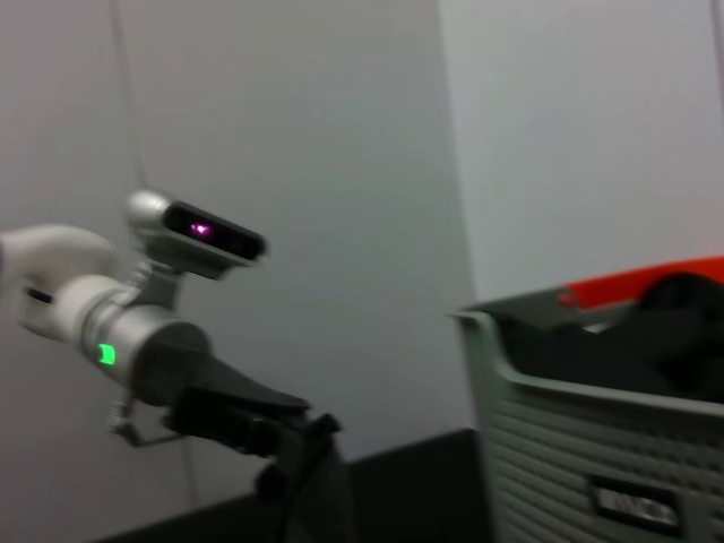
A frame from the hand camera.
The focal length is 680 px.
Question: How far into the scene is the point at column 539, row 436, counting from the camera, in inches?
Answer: approx. 15.2 in

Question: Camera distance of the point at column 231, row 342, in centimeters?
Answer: approx. 75.4 cm

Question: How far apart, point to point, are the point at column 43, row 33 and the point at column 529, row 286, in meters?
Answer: approx. 0.582 m

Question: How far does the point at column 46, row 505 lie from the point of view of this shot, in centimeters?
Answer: approx. 66.8 cm

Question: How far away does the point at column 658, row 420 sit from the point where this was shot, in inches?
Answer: approx. 11.9 in

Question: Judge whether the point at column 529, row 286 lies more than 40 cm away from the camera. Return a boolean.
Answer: true

